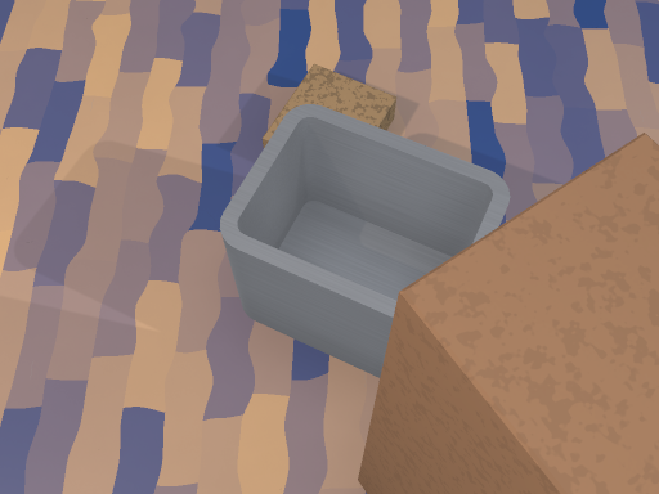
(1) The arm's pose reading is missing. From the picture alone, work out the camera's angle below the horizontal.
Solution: 63 degrees
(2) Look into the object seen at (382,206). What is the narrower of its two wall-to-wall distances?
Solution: 7.5 cm
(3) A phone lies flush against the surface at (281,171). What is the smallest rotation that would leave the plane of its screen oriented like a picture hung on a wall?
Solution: 0 degrees
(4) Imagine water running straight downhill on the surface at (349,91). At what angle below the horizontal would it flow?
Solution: 0 degrees
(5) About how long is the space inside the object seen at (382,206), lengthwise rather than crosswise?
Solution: 10.4 cm
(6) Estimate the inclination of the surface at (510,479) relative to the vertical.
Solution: 0 degrees
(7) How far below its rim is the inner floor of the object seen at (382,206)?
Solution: 8.2 cm
